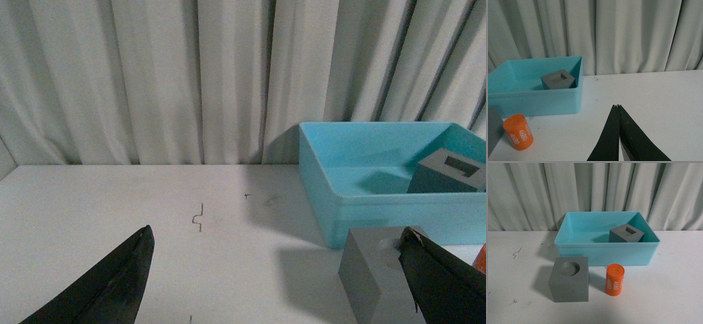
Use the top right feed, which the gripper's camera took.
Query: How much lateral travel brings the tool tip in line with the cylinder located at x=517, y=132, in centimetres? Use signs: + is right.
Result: -19.7
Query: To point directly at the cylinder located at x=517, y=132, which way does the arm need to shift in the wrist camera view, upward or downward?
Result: down
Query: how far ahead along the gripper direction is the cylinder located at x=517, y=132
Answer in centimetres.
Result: 14.3
